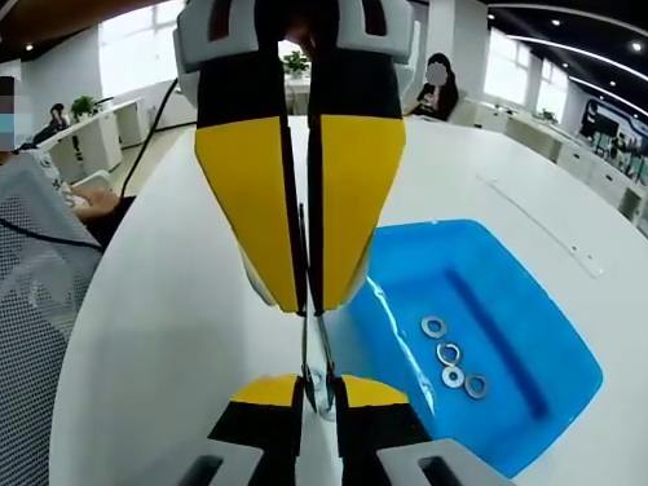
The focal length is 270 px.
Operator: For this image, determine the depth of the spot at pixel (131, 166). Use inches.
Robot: It's 100.3 inches away.
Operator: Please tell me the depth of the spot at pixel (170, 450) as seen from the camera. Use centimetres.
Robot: It's 10.0 centimetres away.
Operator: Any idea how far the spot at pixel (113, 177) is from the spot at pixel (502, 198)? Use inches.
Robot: That's roughly 130.8 inches.
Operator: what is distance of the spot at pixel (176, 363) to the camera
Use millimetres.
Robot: It's 147 millimetres away.
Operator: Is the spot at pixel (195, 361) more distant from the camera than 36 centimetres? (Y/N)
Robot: N
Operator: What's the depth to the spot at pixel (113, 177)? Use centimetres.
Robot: That's 231.0 centimetres.
